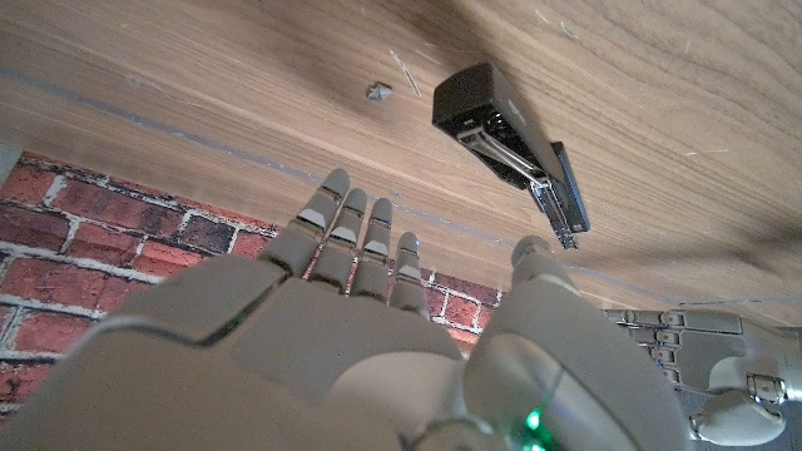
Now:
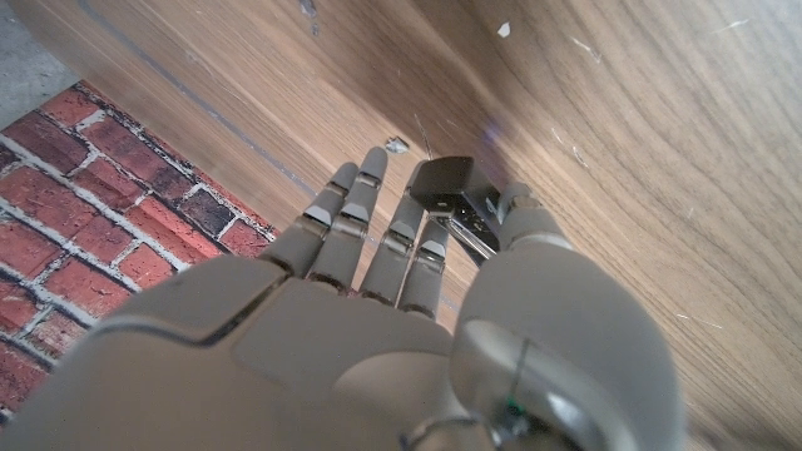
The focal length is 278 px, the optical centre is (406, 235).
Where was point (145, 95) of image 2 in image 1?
[99, 142]
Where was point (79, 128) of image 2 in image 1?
[48, 202]
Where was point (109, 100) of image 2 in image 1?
[62, 162]
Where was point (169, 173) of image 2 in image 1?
[155, 212]
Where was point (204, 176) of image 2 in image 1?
[190, 201]
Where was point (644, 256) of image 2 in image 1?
[647, 109]
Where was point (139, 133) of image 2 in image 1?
[108, 184]
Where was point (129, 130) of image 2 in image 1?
[97, 185]
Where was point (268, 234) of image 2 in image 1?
[273, 233]
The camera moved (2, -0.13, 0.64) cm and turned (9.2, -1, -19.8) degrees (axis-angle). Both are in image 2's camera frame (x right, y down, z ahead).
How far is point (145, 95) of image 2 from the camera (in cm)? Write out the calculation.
Same point in image 1: (99, 142)
Lens distortion: small, but non-square pixels can throw off triangulation
Depth by eye ≈ 40.5 cm
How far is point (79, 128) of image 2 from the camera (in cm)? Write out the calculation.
Same point in image 1: (48, 202)
Lens distortion: small, but non-square pixels can throw off triangulation
Depth by eye ≈ 48.7 cm
